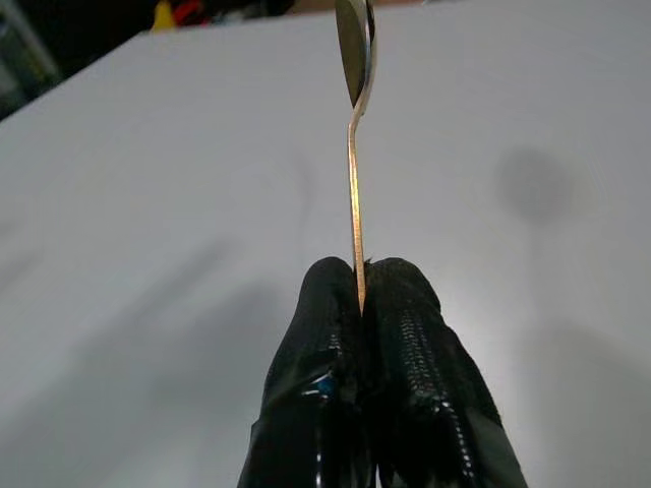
Q1. Along the viewing direction, how far away is the spot at pixel <128, 332>? Give it in centimetres.
A1. 21.0 cm or so.

Q2. How far is the spot at pixel <521, 217> from where the picture was taken? Give it in centimetres.
A2. Roughly 20.7 cm from the viewpoint.

Q3. Distance of the spot at pixel <361, 265> from the lens? Give it in centimetres.
A3. Depth: 9.1 cm.

Q4. Is it the spot at pixel <143, 346> or the spot at pixel <359, 68> that's farther from the camera?
A4. Farther: the spot at pixel <143, 346>

